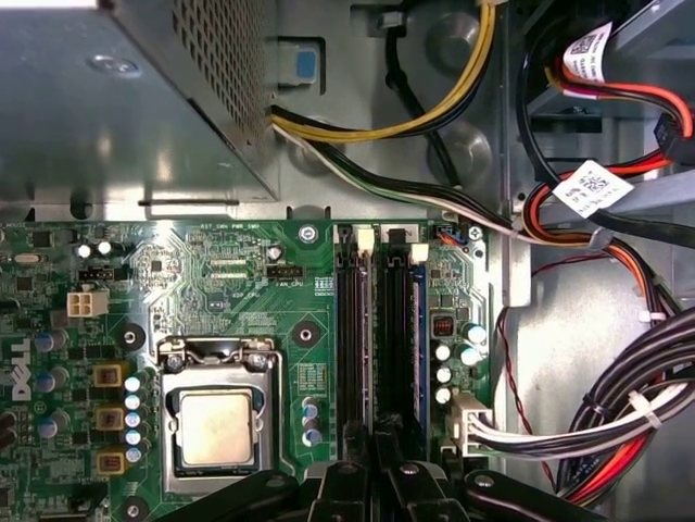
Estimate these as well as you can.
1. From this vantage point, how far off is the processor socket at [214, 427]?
Approx. 180 millimeters
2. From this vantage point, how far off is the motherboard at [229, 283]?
Approx. 185 millimeters
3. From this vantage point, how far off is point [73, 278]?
Approx. 183 millimeters
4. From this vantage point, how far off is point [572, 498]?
Approx. 140 millimeters
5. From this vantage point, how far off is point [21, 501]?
Approx. 182 millimeters
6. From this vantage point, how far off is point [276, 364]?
Approx. 185 millimeters
